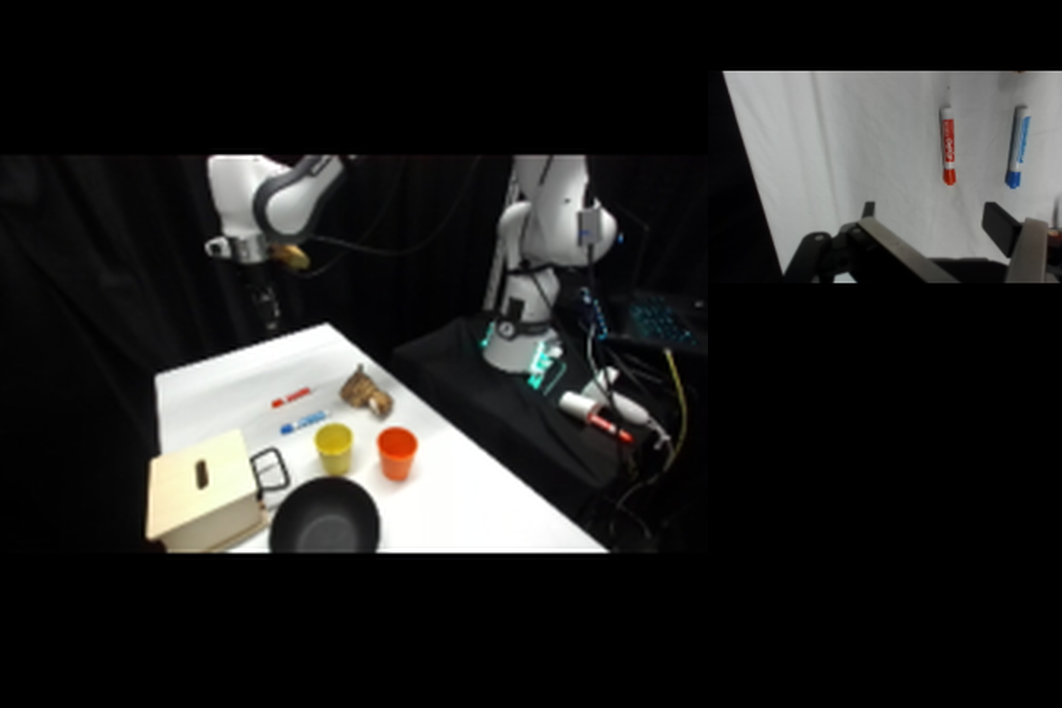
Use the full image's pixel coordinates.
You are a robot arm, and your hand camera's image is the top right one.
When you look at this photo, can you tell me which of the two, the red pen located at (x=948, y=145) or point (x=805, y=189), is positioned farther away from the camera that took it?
point (x=805, y=189)
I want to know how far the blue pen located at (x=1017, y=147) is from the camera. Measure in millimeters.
305
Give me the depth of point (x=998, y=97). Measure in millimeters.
299
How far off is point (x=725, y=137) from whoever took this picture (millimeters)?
363
